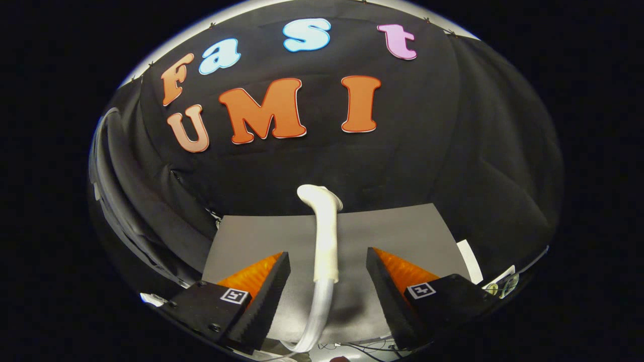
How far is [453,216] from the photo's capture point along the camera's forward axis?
929mm

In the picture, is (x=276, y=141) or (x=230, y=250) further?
(x=276, y=141)

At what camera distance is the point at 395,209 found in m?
0.36

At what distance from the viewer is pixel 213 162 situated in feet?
2.40

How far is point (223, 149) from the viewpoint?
69.3cm

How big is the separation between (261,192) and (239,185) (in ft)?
0.46

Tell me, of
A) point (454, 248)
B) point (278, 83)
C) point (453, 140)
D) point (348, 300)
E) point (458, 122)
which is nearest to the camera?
point (348, 300)

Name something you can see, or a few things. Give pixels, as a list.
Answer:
- steamer (324, 237)

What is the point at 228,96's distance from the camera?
1.713ft

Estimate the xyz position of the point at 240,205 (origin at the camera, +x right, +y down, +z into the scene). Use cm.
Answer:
(-54.8, 13.5, 95.7)

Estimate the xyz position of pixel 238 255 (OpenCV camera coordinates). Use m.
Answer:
(-0.175, 0.155, 0.270)

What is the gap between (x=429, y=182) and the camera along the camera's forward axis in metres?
1.03

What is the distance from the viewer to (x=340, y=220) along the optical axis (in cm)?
34.3

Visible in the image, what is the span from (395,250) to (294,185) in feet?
2.31

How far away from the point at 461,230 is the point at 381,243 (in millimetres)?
1051

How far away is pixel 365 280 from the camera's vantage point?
23.5 centimetres

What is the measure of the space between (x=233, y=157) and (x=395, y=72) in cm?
94.5

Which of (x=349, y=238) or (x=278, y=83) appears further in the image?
(x=278, y=83)
